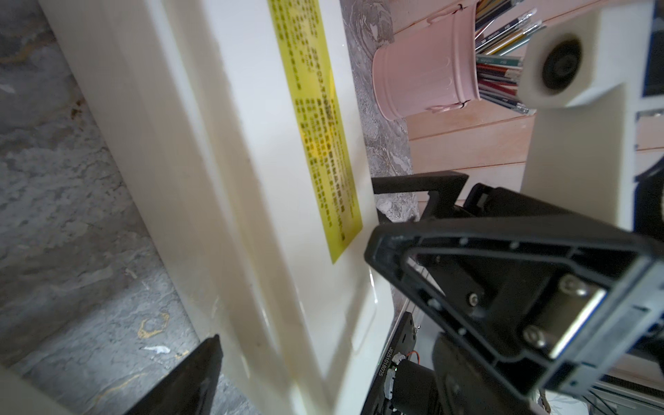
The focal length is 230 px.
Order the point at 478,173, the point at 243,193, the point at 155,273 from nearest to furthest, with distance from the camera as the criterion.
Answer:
1. the point at 243,193
2. the point at 155,273
3. the point at 478,173

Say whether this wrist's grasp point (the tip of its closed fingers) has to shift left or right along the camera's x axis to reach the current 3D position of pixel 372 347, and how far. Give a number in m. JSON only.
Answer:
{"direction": "right", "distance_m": 0.022}

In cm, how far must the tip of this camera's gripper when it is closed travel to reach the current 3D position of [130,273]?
10.0

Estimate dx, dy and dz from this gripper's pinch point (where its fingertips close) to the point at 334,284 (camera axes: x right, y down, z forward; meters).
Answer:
(0.003, -0.025, -0.009)

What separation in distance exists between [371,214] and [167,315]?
120mm

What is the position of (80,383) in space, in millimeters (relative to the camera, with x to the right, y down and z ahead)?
(-107, 70, 101)

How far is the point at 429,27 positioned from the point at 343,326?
0.314m

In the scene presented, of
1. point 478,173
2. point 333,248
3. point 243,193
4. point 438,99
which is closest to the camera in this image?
point 243,193

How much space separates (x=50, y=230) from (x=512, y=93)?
1.204 feet

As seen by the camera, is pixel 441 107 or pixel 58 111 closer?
pixel 58 111

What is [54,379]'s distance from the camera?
95 millimetres

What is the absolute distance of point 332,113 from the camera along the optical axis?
8.5 centimetres

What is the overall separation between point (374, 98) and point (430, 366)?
0.438m

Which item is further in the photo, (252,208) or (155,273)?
(155,273)

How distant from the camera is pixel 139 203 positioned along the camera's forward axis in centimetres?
10.9

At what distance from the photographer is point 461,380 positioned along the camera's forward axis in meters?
0.075

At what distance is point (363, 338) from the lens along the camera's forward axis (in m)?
0.102

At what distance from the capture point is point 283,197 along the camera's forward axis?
0.067m

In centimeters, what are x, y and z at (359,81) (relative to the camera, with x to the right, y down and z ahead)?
(3.9, -14.4, 27.2)

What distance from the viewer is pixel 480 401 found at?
6.6 cm

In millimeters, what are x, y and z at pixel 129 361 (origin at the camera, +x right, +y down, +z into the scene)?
(-96, 68, 114)

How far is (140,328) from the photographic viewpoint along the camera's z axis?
0.117 m

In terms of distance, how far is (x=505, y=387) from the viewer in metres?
0.066

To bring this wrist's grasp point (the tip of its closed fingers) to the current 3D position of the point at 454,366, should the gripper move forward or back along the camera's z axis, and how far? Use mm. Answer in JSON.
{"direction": "back", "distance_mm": 17}

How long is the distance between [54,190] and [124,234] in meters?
0.029

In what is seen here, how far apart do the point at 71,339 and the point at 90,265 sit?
0.096ft
